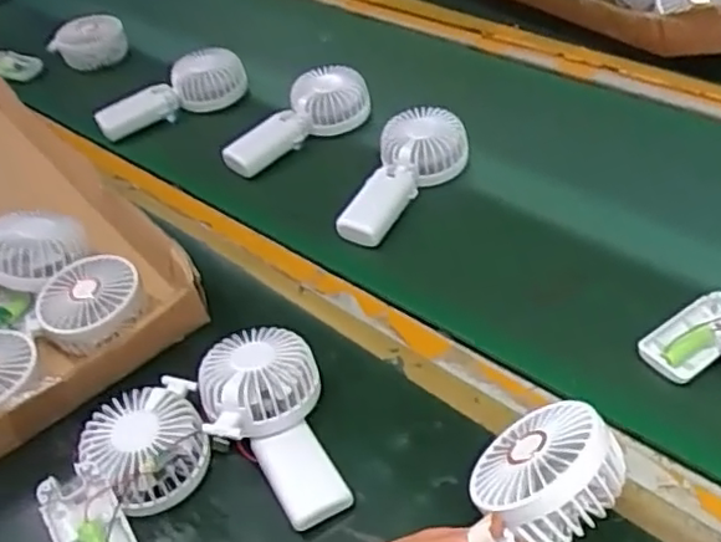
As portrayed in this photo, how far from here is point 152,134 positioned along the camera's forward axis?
3.023 ft

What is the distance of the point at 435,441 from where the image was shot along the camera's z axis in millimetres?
549

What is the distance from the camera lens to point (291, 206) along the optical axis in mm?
805

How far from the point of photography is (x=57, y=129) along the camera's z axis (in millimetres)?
930

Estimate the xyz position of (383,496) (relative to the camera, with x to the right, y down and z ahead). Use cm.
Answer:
(1.6, 15.8, 52.8)

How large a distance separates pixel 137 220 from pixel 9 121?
371 mm

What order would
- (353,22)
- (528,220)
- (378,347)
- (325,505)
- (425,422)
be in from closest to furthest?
1. (325,505)
2. (425,422)
3. (378,347)
4. (528,220)
5. (353,22)

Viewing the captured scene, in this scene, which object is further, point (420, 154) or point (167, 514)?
point (420, 154)

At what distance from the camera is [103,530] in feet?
1.649

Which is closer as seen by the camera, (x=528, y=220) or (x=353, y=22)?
(x=528, y=220)

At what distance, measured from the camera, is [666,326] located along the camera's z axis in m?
0.594

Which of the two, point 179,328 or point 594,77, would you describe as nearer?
point 179,328

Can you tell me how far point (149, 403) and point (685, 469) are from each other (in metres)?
0.379

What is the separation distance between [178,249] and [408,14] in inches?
23.10

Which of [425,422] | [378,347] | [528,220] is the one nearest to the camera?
[425,422]

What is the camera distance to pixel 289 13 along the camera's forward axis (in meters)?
1.123

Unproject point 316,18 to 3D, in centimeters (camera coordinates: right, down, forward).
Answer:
(-6.5, -37.3, 111.3)

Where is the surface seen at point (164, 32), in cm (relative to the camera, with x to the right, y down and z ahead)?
(-29.4, -35.8, 113.5)

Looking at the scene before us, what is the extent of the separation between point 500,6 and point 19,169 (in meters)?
0.683

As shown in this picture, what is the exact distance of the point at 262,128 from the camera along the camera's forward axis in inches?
33.18

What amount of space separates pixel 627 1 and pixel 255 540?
2.679 feet

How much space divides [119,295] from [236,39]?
598 millimetres

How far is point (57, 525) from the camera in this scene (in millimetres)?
499
